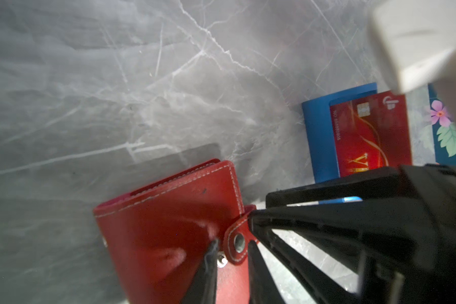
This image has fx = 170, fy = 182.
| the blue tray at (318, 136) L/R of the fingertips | right |
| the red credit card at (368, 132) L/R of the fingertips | right |
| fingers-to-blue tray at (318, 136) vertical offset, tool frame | up: 2.6 cm |
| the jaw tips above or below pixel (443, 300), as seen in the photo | above |
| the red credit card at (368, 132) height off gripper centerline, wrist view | up: 3.5 cm |
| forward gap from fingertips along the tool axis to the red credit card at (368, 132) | 7.9 cm |
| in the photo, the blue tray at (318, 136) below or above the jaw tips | above |
